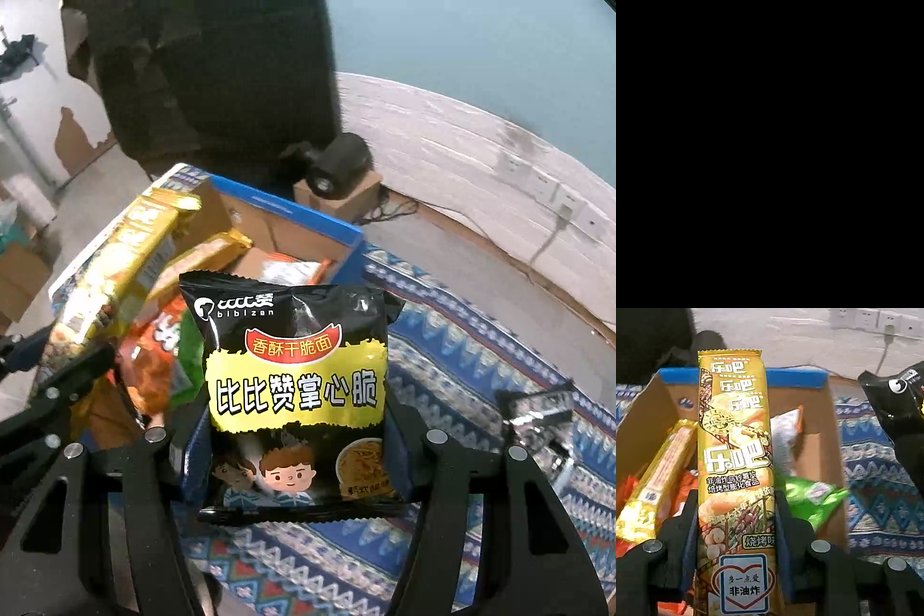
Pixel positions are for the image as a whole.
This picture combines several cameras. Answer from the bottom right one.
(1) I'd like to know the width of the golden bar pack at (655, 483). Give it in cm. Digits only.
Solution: 4.0
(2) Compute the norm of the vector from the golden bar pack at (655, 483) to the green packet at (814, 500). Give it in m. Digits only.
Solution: 0.151
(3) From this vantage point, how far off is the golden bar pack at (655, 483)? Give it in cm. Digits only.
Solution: 24.6
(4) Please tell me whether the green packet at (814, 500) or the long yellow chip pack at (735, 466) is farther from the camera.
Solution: green packet
